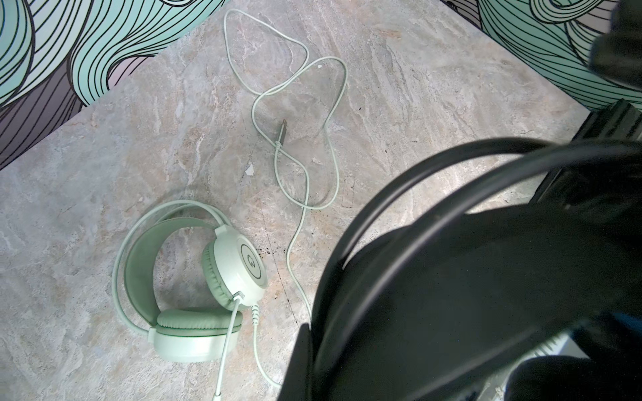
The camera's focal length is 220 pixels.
Query: Camera distance of the point at (352, 126)? I need it in millimetres. Format: JSON
Result: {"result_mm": 432}
Query: Say the depth of the point at (348, 147). I need it in millimetres. Format: JSON
Result: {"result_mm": 421}
Query: depth check: the point at (301, 249) vs the point at (461, 122), which is farther
Format: JSON
Result: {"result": "point at (461, 122)"}
Query: distance from camera to the point at (460, 80)? I need it in millimetres. Format: JSON
Result: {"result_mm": 463}
Query: the camera and the point at (241, 72) more than 1000 millimeters apart? Format: JSON
Result: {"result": false}
Query: Is the point at (102, 68) less than 200 millimeters out from the lens? Format: JSON
Result: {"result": false}
Query: How far would I have to move to get from the point at (461, 122) to the point at (102, 68) in a straight line? I need it in millimetres. Format: JSON
Result: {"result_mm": 697}
